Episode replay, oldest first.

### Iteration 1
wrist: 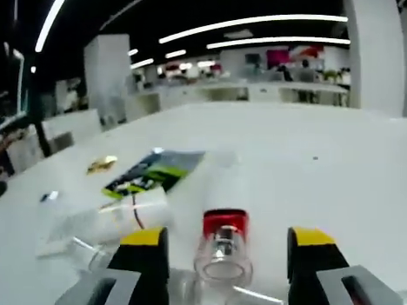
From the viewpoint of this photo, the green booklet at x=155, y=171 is 12.1 inches away.

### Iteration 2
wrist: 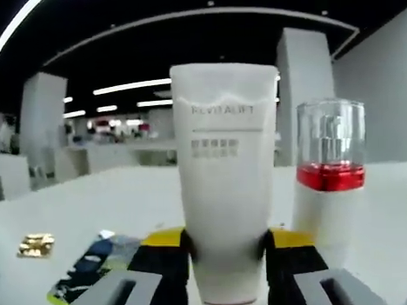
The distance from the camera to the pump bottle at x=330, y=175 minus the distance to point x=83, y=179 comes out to -20.8 inches.
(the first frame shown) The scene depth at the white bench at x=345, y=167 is 9.2 inches.

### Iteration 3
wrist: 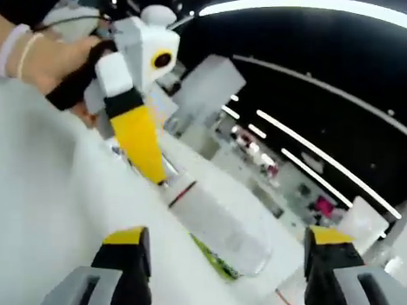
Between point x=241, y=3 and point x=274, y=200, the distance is 118.3 inches.
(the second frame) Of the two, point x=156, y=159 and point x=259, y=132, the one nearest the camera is point x=259, y=132.

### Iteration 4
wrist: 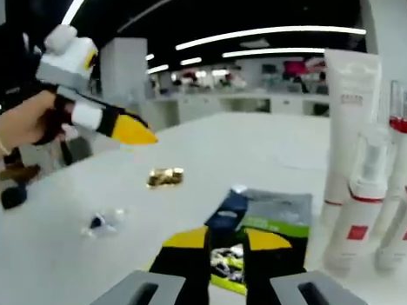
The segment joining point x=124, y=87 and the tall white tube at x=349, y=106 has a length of 159.7 inches.
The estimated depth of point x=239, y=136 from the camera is 21.4 inches.
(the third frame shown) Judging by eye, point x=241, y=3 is 81.6 inches from the camera.
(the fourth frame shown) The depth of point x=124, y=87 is 137.6 inches.
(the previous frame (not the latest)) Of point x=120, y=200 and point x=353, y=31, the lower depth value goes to point x=120, y=200.
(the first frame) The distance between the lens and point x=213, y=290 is 4.4 inches.
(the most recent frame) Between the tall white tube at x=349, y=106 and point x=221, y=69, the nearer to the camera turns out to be the tall white tube at x=349, y=106.
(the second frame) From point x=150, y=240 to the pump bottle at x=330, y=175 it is 4.0 inches.
